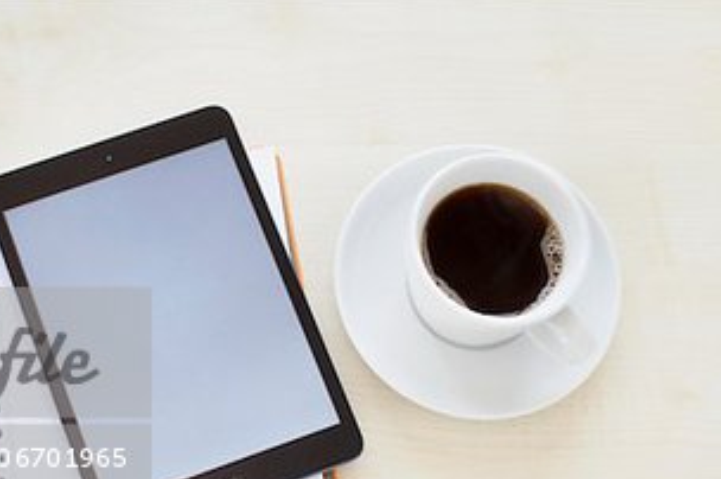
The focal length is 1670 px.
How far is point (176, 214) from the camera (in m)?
0.887
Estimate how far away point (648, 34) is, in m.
0.932
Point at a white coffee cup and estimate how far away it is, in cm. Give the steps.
Pixel: (546, 309)
Endpoints: (475, 155), (560, 359)
Apparent size = sqrt((560 - 475)^2 + (359 - 155)^2) = 221 px
Physical size ≈ 10.8 cm
Distance from the camera = focal length * physical size / apparent size = 1670 * 10.8 / 221 = 81.6 cm
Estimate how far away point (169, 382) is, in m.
0.871
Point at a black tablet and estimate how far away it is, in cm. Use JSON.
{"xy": [200, 316], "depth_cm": 87.8}
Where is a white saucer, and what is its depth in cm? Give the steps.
Pixel: (430, 354)
Endpoints: (340, 243), (575, 387)
Apparent size = sqrt((575 - 340)^2 + (387 - 243)^2) = 276 px
Physical size ≈ 14.2 cm
Distance from the camera = focal length * physical size / apparent size = 1670 * 14.2 / 276 = 85.9 cm
